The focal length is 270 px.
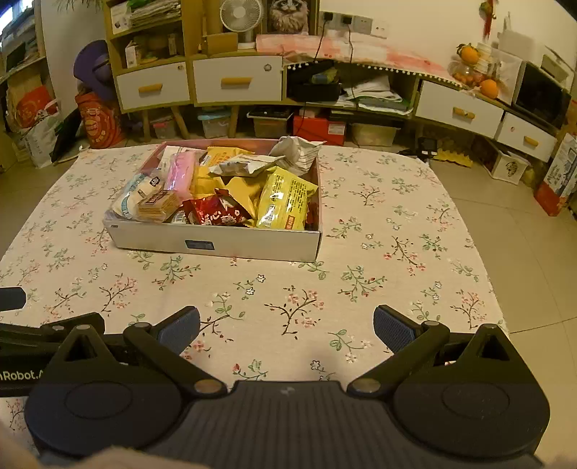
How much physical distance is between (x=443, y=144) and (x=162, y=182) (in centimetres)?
127.6

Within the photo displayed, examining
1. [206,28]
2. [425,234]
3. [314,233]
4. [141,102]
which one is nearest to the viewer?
[314,233]

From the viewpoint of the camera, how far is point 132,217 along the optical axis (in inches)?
10.07

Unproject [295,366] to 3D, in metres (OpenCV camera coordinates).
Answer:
(0.008, 0.102, 0.212)

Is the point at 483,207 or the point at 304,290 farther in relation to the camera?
the point at 483,207

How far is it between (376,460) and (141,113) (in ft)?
4.534

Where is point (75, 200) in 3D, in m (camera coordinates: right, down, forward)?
(-0.377, -0.082, 0.366)

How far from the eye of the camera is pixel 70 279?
0.854 ft

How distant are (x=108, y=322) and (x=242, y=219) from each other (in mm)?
181

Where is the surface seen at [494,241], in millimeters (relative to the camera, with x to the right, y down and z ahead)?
(771, -16, 776)

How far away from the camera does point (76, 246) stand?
0.973ft

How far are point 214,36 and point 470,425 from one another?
3.788 feet

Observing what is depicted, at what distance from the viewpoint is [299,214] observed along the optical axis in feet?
0.892

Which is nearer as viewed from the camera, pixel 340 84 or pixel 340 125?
pixel 340 84

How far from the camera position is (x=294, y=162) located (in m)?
0.332

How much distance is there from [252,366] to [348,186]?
283 millimetres

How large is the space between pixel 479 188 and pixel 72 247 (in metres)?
1.411

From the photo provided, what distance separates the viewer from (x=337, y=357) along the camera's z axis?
21.8cm

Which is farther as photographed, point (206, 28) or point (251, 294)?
point (206, 28)

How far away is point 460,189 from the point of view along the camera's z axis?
959 mm

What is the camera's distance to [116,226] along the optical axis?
0.262 metres

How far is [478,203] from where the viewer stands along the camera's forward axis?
91.5 centimetres

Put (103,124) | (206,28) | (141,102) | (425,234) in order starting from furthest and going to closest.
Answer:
(103,124) → (141,102) → (206,28) → (425,234)
